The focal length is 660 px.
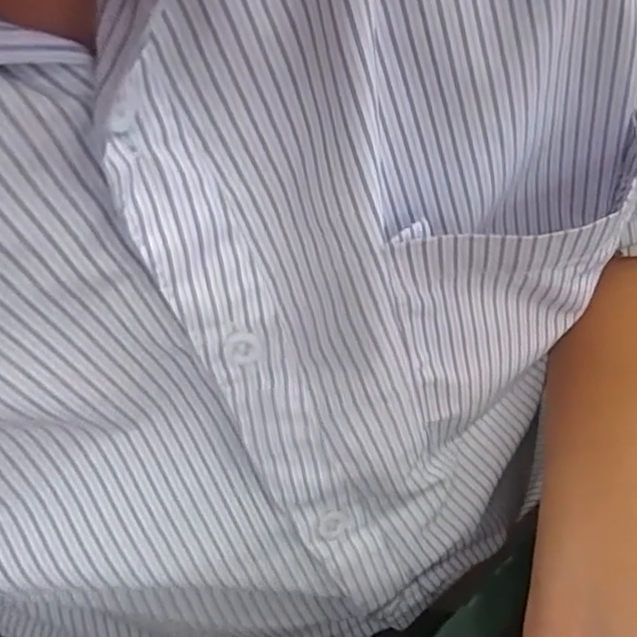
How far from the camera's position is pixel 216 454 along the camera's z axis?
0.239m

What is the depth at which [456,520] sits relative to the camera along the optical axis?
0.281 metres

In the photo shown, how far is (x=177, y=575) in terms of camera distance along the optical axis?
25.2cm

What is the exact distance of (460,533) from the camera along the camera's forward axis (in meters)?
0.283

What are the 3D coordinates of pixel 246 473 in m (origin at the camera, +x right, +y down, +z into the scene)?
(-0.023, 0.057, 0.242)

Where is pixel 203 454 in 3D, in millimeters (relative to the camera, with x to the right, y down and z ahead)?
(-37, 49, 239)

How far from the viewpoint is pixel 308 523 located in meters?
0.249

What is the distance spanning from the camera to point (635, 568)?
0.199 m

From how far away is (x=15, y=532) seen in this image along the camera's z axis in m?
0.231

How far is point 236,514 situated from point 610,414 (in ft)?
0.483

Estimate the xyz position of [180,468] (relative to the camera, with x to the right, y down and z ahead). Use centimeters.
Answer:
(-4.4, 5.3, 23.8)

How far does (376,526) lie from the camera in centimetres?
26.2

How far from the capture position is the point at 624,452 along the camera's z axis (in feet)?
0.760
